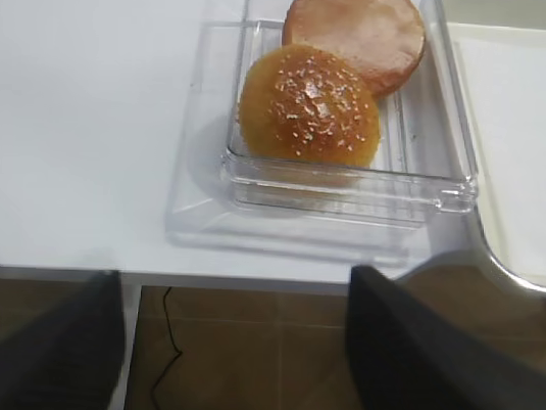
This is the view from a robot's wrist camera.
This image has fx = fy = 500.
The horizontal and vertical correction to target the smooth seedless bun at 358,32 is 89 mm to the right and 56 mm up.
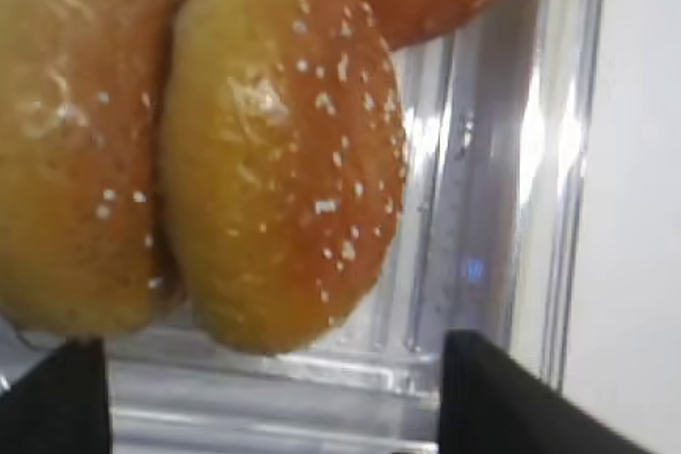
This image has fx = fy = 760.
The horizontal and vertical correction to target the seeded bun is 2 mm to the right and 35 mm up.
